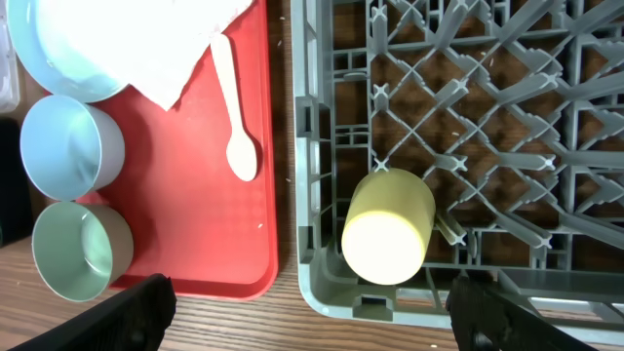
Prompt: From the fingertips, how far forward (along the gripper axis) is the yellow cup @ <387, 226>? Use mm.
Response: 107mm

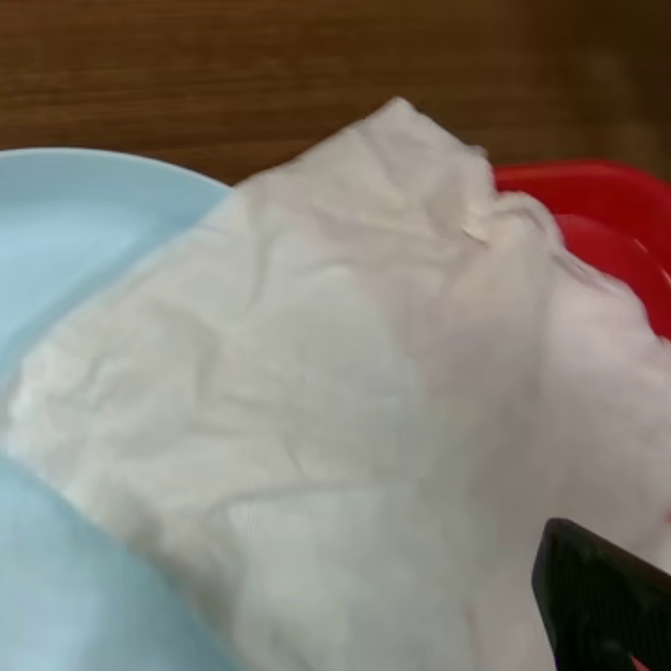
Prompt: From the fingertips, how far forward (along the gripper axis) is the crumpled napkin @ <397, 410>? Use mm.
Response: 62mm

